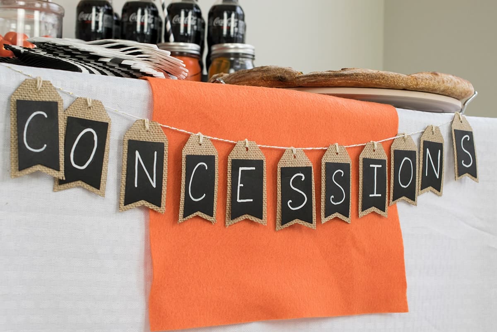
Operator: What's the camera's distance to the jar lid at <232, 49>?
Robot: 1.320 meters
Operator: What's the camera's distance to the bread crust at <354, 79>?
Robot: 1.004 meters
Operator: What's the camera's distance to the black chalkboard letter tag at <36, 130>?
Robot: 0.804 meters
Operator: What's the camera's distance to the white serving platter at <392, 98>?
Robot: 1.044 meters
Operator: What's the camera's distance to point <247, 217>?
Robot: 0.912 meters
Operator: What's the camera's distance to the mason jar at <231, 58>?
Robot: 1.323 meters
